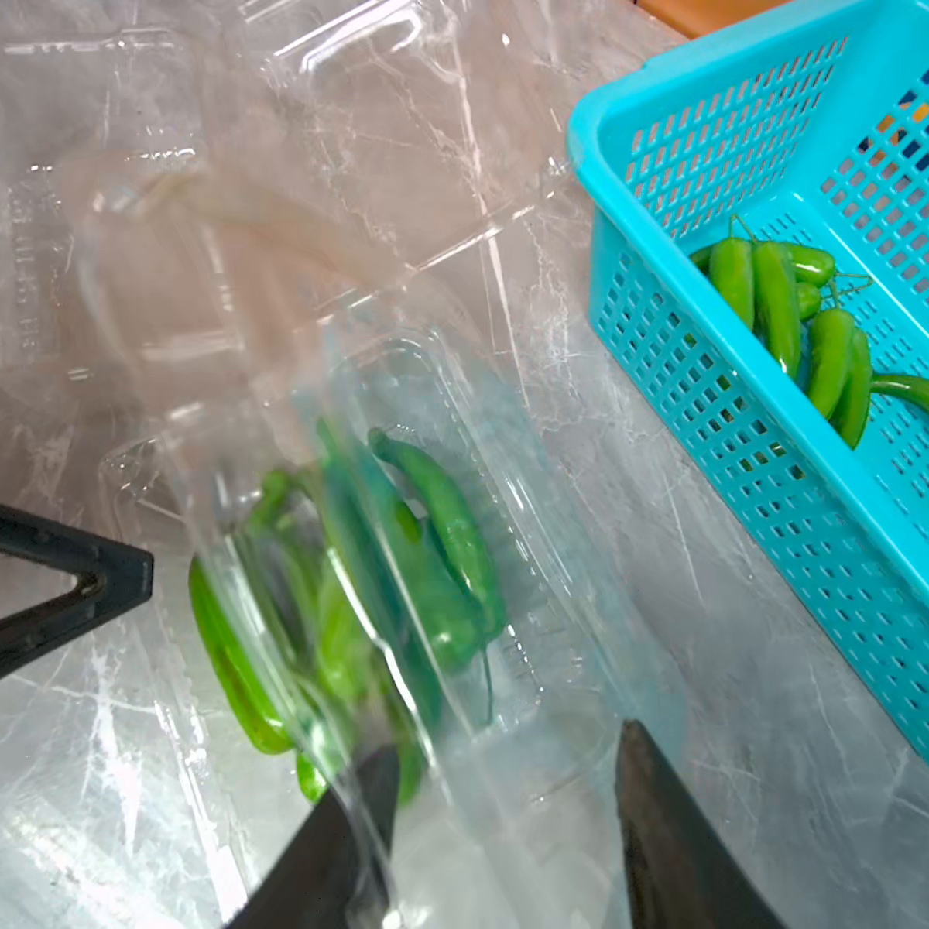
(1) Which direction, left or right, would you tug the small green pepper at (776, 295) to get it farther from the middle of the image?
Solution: Right
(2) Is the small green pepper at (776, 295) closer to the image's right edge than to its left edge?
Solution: Yes
